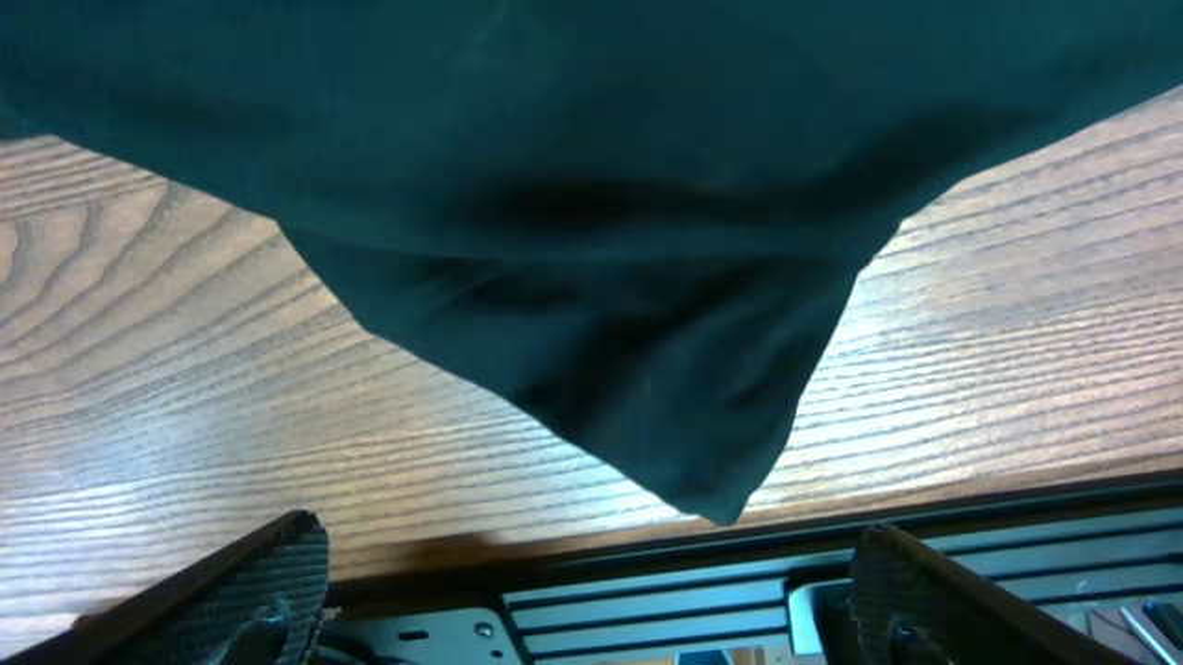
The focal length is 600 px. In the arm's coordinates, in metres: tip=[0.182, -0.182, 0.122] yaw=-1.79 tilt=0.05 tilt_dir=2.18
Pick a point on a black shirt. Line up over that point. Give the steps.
Black shirt: at (610, 278)
Going straight down, the gripper lands at: (605, 258)
Gap right in the picture ≈ 0.002 m
Gap up in the picture ≈ -0.009 m
Picture right, in the arm's axes = (cos(yaw), sin(yaw)) = (cos(-1.79), sin(-1.79)) = (-0.217, -0.976)
Picture up, in the arm's axes = (-sin(yaw), cos(yaw)) = (0.976, -0.217)
Move = gap right · picture right + gap up · picture up = 0.002 · (-0.217, -0.976) + (-0.009) · (0.976, -0.217) = (-0.009, 0.000) m
New position = tip + move = (0.182, -0.182) + (-0.009, 0.000) = (0.173, -0.182) m
Length of the move = √((-0.009)² + 0.000²) = 0.009 m
Lined up before the move (within 0.02 m)? 0.009 < 0.02, so yes
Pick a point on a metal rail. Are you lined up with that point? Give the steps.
Metal rail: at (742, 601)
Going straight down, the gripper lands at: (605, 258)
Gap right in the picture ≈ 0.066 m
Gap up in the picture ≈ -0.162 m
Picture right, in the arm's axes = (cos(yaw), sin(yaw)) = (cos(-1.79), sin(-1.79)) = (-0.217, -0.976)
Picture up, in the arm's axes = (-sin(yaw), cos(yaw)) = (0.976, -0.217)
Move = gap right · picture right + gap up · picture up = 0.066 · (-0.217, -0.976) + (-0.162) · (0.976, -0.217) = (-0.172, -0.029) m
New position = tip + move = (0.182, -0.182) + (-0.172, -0.029) = (0.010, -0.211) m
Length of the move = √((-0.172)² + (-0.029)²) = 0.174 m
Lined up (within 0.02 m)? 0.174 ≥ 0.02, so no
